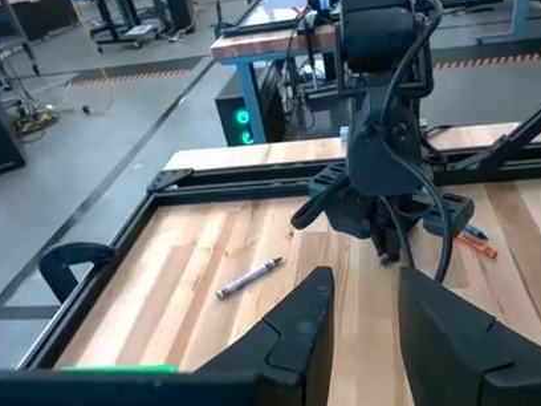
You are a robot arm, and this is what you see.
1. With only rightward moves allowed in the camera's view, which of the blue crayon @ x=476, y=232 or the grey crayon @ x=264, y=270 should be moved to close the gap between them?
the grey crayon
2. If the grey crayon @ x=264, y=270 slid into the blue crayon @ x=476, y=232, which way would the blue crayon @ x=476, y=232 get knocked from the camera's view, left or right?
right
